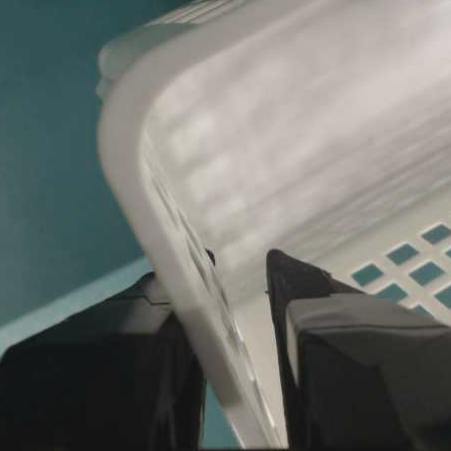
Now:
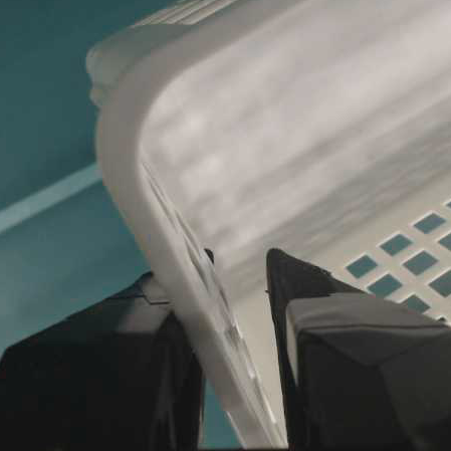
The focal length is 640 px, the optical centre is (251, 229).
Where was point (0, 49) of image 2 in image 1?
[65, 67]
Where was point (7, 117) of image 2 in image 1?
[70, 168]
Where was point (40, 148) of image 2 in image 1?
[116, 213]
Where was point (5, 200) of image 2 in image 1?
[61, 287]
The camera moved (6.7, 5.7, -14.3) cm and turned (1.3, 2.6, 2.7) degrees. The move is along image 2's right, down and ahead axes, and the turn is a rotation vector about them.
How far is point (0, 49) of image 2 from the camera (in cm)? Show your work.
In image 1: (65, 67)
Lens distortion: small
With the camera's turn undone = (65, 67) rotated by (-1.3, -2.6, -2.7) degrees = (27, 90)
Shift in y = 90 - 49 = 41 px
Pixels from centre = 90 - 229 = -139 px
Depth = (focal length · move down - pixels from centre · move ahead) / shift = (640 · 5.7 - (-139) · (-14.3)) / 41 = (3648 - 1987.7) / 41 = 1660.3 / 41 = 40.5 cm
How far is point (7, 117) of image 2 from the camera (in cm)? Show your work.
In image 1: (70, 168)
Lens distortion: small
With the camera's turn undone = (70, 168) rotated by (-1.3, -2.6, -2.7) degrees = (36, 191)
Shift in y = 191 - 117 = 74 px
Pixels from centre = 191 - 229 = -38 px
Depth = (focal length · move down - pixels from centre · move ahead) / shift = (640 · 5.7 - (-38) · (-14.3)) / 74 = (3648 - 543.4) / 74 = 3104.6 / 74 = 42.0 cm
